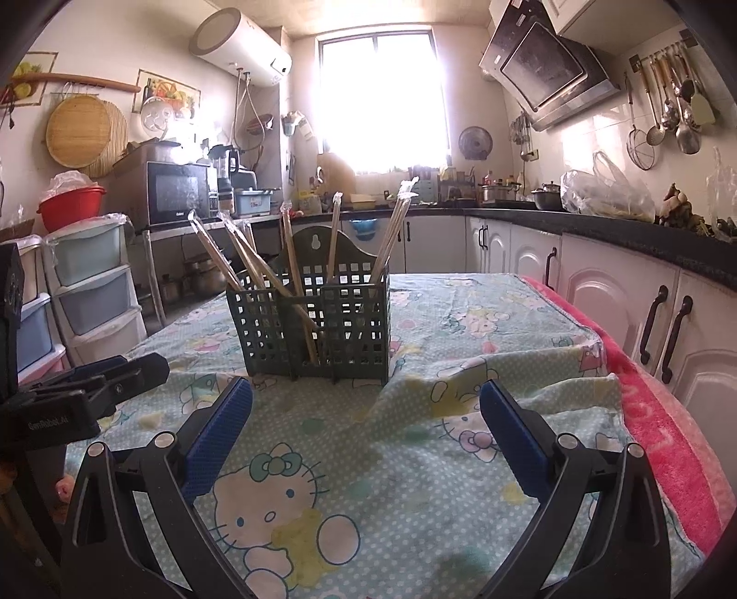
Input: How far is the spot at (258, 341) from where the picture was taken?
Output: 305 millimetres
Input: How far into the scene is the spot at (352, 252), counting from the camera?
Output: 329 millimetres
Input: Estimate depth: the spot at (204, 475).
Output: 64 millimetres
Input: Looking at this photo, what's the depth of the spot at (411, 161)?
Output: 2203 millimetres
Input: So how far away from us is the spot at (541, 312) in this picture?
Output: 429 millimetres
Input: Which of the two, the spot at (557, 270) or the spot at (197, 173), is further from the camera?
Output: the spot at (197, 173)
